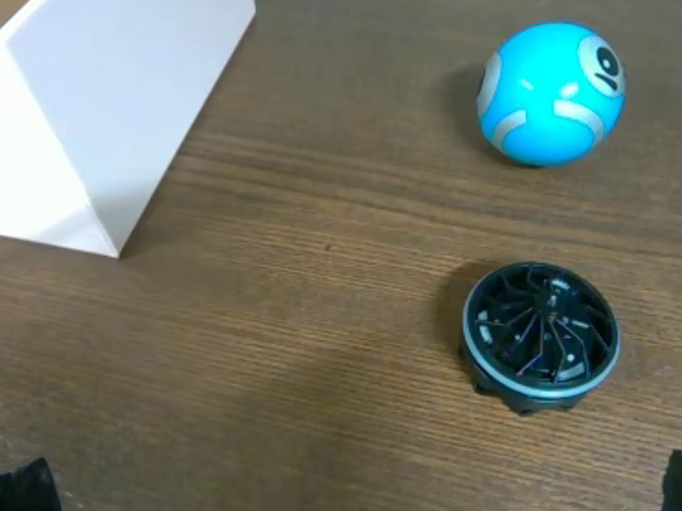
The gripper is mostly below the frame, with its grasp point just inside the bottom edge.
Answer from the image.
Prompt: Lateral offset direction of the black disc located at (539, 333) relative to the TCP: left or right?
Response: right

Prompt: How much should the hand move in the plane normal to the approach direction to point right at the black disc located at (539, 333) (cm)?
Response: 7 cm to the right, 3 cm down

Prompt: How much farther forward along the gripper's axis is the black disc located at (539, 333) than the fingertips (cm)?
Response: about 10 cm

